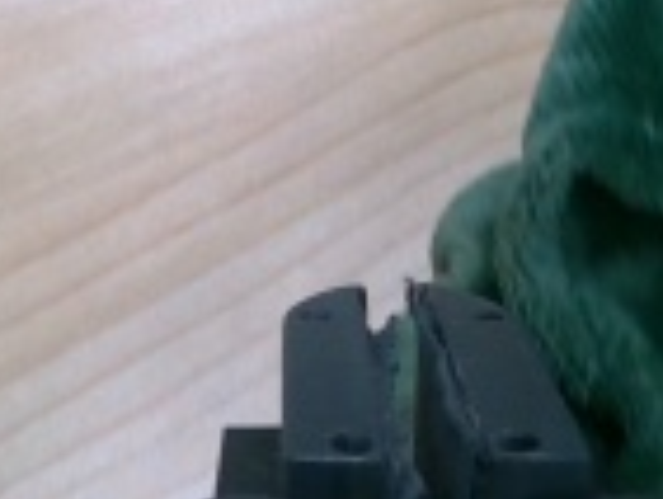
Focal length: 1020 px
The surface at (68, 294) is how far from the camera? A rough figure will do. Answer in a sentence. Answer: The surface at (68, 294) appears at a camera distance of 20 cm.
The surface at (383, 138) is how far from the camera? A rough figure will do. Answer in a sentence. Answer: The surface at (383, 138) appears at a camera distance of 23 cm.
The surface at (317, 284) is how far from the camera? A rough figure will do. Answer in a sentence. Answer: The surface at (317, 284) appears at a camera distance of 20 cm.
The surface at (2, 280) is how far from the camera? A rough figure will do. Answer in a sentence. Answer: The surface at (2, 280) appears at a camera distance of 20 cm.
